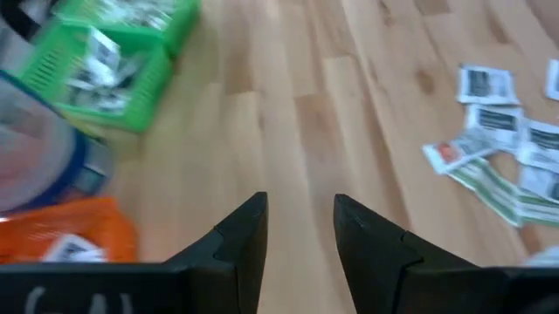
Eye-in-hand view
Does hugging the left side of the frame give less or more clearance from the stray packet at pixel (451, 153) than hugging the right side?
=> more
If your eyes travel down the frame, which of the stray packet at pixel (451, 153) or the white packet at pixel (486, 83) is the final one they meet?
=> the stray packet
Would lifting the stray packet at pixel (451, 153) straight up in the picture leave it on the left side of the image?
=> no
